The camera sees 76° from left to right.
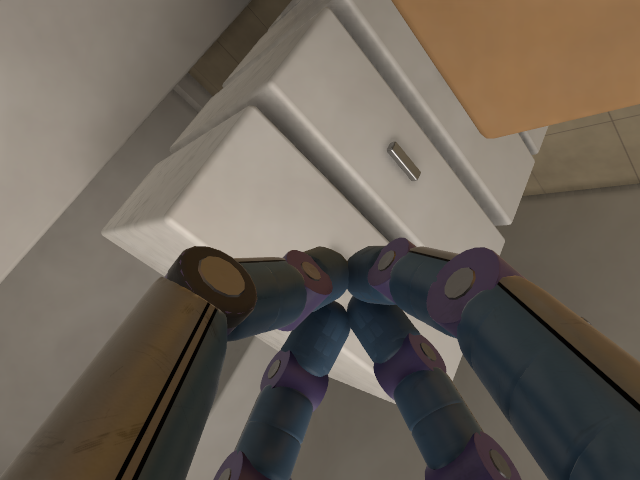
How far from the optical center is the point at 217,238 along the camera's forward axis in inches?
22.13

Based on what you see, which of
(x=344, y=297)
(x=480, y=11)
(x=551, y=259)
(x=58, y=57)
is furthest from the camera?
(x=551, y=259)

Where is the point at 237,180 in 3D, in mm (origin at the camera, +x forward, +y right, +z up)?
(581, -117, 84)

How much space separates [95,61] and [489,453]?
121.0 centimetres

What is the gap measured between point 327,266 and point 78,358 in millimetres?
2050

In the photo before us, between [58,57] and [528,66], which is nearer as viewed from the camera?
[528,66]

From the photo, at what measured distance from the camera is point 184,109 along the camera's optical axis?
6.944 ft

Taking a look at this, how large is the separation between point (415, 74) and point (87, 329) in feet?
5.774

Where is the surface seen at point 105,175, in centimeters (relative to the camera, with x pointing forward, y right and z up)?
(189.4, -99.0, 29.8)

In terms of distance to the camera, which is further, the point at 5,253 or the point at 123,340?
the point at 5,253

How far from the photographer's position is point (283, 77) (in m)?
0.630

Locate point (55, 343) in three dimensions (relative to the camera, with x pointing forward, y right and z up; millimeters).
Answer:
(1766, -1138, -445)

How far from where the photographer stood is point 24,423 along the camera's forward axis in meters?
1.697

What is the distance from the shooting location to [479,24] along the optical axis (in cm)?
27.5

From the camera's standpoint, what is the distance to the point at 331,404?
65.22 inches

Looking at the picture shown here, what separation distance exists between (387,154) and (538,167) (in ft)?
3.229

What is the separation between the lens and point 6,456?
1.660 meters

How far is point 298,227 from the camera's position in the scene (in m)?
0.640

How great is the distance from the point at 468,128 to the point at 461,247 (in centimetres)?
26.6

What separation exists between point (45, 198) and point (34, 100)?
0.228m

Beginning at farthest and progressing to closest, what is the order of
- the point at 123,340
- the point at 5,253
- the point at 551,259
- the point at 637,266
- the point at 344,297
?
the point at 551,259 → the point at 637,266 → the point at 5,253 → the point at 344,297 → the point at 123,340

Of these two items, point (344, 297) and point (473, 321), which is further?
point (344, 297)

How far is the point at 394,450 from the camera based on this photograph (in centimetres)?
134.5
